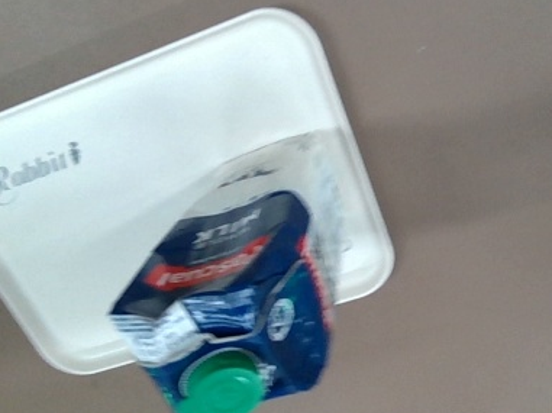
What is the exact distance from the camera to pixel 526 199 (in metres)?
0.393

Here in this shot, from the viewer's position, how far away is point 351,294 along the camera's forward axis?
1.412 ft

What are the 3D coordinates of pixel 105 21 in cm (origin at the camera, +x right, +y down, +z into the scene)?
(-11.0, -12.0, 37.9)

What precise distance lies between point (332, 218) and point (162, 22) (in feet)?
0.551

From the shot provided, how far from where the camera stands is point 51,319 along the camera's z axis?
18.68 inches

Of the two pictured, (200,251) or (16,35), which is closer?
(200,251)

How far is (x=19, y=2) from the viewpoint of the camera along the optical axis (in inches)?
15.03

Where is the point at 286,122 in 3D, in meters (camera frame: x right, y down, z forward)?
(0.007, -0.057, 0.384)

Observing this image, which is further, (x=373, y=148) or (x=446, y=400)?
(x=446, y=400)

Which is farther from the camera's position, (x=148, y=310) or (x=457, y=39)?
(x=457, y=39)

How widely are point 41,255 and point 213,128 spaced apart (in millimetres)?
177

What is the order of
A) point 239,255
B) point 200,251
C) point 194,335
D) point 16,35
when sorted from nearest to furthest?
point 194,335
point 239,255
point 200,251
point 16,35

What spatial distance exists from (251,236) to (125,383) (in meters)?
0.305

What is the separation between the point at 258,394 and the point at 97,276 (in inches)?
10.33

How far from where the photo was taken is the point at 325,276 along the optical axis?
0.280 m

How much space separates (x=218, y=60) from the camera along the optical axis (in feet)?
1.229

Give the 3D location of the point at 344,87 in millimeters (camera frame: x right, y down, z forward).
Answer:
(46, -80, 378)

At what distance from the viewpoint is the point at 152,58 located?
0.382m

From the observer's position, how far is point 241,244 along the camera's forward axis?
253mm

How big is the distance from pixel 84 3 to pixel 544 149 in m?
0.323

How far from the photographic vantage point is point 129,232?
43.3 centimetres

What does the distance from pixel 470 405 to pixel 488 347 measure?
0.210 feet

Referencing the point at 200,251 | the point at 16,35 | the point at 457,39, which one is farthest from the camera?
the point at 16,35
